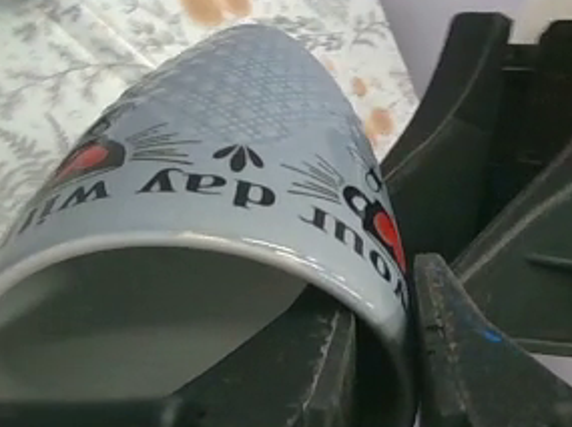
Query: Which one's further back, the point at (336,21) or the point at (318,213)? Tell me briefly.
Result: That's the point at (336,21).
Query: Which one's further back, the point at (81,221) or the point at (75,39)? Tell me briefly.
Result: That's the point at (75,39).
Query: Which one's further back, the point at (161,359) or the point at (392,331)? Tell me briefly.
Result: That's the point at (161,359).
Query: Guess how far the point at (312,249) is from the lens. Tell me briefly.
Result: Its depth is about 0.105 m.
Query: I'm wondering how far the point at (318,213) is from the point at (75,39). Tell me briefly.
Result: My estimate is 0.474 m.
